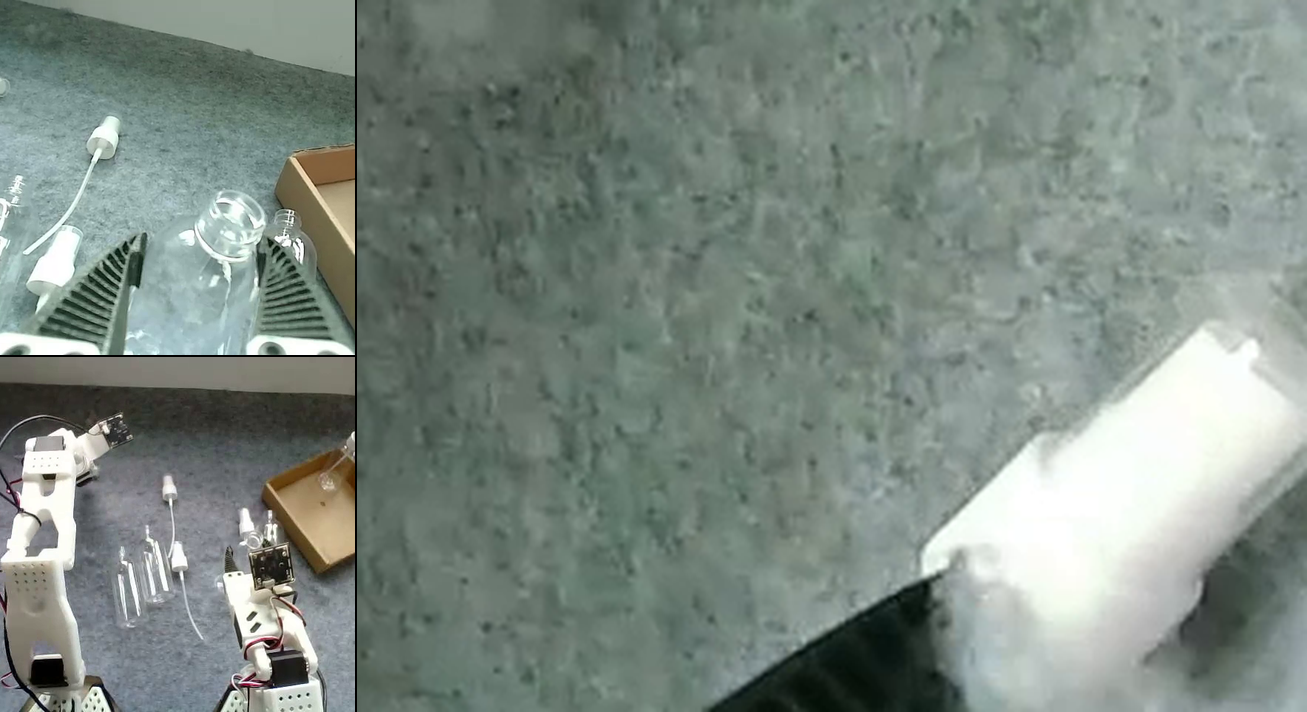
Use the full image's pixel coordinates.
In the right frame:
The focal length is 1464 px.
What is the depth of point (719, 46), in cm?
16.5
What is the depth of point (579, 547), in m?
0.19
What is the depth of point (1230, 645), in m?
0.15
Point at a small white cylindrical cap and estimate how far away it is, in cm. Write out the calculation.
Location: (1152, 489)
Edge pixels: (1086, 419), (1222, 555)
Apparent span = sqrt((1222 - 1086)^2 + (555 - 419)^2) = 192 px
True span ≈ 1.8 cm
Distance = focal length * true span / apparent span = 1464 * 1.8 / 192 = 13.7 cm
